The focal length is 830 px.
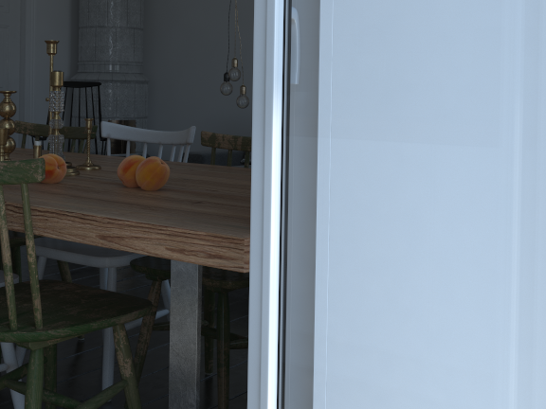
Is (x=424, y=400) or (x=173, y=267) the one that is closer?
(x=173, y=267)

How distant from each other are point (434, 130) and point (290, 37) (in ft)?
11.3

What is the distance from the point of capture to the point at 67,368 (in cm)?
294

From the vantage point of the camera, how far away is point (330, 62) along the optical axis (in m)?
16.4

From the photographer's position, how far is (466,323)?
16573 millimetres

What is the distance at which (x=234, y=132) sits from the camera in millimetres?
7370

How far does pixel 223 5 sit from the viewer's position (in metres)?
7.30

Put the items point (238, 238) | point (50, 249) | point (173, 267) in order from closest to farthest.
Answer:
point (238, 238) < point (173, 267) < point (50, 249)

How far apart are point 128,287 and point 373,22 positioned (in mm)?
13322

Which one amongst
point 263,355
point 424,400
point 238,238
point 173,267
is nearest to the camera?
point 263,355

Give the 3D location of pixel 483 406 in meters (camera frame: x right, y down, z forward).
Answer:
(3.89, 3.69, 16.28)

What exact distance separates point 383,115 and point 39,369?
1522 cm

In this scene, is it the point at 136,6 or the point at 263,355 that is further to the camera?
the point at 136,6

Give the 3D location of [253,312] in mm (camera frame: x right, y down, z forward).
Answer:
(-31, 166, 1328)

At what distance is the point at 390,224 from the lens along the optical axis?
16684 millimetres

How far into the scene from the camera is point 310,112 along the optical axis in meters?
16.5

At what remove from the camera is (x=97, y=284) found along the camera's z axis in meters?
4.14

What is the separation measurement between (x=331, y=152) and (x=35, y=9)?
983 centimetres

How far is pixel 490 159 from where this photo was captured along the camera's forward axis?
16.8 metres

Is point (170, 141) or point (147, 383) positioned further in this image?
point (170, 141)

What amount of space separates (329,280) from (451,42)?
17.5 feet

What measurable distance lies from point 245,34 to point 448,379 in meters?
10.9

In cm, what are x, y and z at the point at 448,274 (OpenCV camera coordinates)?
(340, 132, 1668)
